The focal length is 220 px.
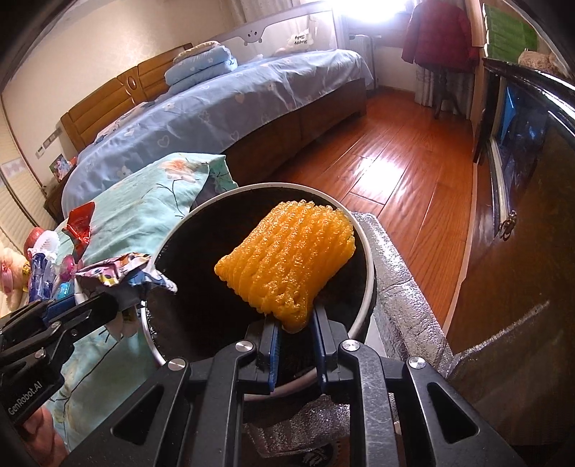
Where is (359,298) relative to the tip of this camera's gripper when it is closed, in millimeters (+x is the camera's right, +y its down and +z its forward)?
(45, -1, 14)

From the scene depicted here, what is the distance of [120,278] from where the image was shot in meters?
0.104

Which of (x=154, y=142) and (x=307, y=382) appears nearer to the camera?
(x=307, y=382)

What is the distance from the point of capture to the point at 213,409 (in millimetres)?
46

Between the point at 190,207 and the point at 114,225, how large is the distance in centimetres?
11.9

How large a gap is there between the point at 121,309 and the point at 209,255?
0.134 meters

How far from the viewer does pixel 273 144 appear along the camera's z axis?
0.873 metres

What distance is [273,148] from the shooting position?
88.9 centimetres

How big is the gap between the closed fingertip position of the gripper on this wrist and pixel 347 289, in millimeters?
56

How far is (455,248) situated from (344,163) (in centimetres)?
65.2

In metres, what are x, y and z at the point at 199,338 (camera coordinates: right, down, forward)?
(-0.094, 0.093, 0.197)

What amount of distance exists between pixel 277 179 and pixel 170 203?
80.5 cm

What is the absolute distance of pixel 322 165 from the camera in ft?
3.385

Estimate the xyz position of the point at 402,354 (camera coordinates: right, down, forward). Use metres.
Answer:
(0.184, 0.179, 0.303)

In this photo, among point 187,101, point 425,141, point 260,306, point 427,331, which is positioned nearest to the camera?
point 260,306

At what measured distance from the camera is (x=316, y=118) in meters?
1.004

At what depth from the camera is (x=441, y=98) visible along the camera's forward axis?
126.2 cm

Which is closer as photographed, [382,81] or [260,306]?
[260,306]

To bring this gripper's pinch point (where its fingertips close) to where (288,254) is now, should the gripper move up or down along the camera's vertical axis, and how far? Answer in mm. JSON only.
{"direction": "up", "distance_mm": 33}

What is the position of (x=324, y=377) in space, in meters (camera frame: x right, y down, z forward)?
(0.011, 0.046, 0.068)

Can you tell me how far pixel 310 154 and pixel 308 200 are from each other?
100.2 cm

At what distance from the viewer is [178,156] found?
1.049 ft

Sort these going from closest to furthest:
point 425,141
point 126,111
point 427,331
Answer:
point 427,331 → point 425,141 → point 126,111

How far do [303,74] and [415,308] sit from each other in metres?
1.006

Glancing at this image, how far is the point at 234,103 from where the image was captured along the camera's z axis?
0.622m

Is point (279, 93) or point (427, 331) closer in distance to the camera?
point (427, 331)

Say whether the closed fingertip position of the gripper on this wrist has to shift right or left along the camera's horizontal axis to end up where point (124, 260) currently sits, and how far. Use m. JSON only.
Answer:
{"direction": "left", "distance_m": 0.110}
